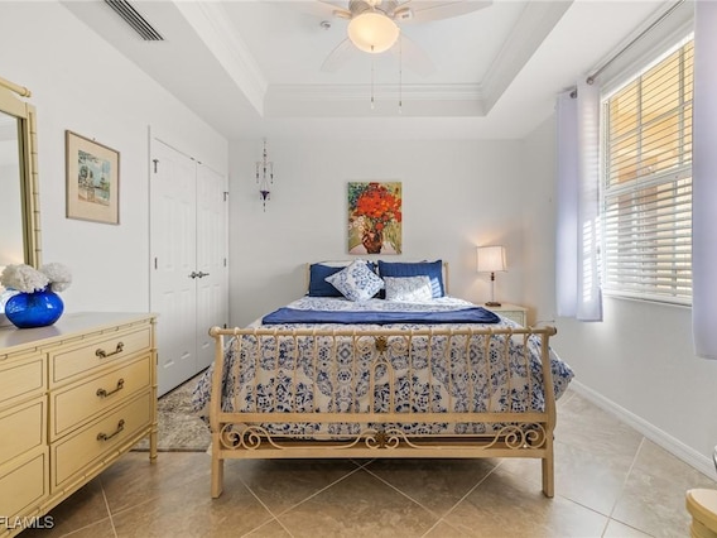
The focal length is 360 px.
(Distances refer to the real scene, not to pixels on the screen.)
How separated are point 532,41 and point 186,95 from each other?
2.67 metres

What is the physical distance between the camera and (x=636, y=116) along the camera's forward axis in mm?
2304

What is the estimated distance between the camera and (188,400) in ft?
9.32

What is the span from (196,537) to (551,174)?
367 cm

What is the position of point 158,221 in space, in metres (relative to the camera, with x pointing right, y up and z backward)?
(-1.57, 0.37, -2.86)

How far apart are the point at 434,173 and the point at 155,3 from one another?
9.44 ft

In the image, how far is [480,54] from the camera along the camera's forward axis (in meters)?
2.79

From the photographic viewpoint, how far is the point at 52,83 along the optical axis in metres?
1.93

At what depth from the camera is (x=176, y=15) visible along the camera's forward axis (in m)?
2.02

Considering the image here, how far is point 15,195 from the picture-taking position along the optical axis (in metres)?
1.71

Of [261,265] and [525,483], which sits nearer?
[525,483]

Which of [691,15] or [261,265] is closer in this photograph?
[691,15]

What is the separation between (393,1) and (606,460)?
2676 millimetres

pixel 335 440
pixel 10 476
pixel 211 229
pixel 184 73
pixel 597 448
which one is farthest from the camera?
pixel 211 229

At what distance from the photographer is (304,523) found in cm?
149

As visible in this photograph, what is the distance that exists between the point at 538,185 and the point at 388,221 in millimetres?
1598

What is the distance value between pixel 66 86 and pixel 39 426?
1776 mm

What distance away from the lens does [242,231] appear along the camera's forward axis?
13.5ft

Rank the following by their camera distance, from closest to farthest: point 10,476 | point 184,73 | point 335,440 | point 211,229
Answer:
1. point 10,476
2. point 335,440
3. point 184,73
4. point 211,229

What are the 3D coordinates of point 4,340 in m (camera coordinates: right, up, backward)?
(-1.26, -0.25, -1.31)

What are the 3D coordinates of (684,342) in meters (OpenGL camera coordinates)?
(1.80, -0.41, -1.89)

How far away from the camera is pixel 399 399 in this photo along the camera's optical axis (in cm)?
165

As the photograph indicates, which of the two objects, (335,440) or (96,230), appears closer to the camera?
(335,440)
